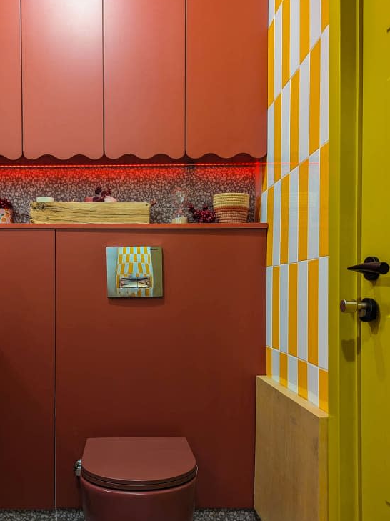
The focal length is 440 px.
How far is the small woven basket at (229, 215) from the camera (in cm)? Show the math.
Edge pixels: (215, 214), (248, 214)
Actual span ≈ 14.2 cm
Span in pixels = 248 - 215 = 33 px
Distance = focal length * actual span / span in pixels = 440 * 14.2 / 33 = 189.3 cm
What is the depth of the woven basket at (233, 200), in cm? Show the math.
Edge pixels: (212, 201), (250, 199)
Actual span ≈ 16.2 cm
Span in pixels = sqrt((250 - 212)^2 + (201 - 199)^2) = 38 px
Distance = focal length * actual span / span in pixels = 440 * 16.2 / 38 = 187.6 cm
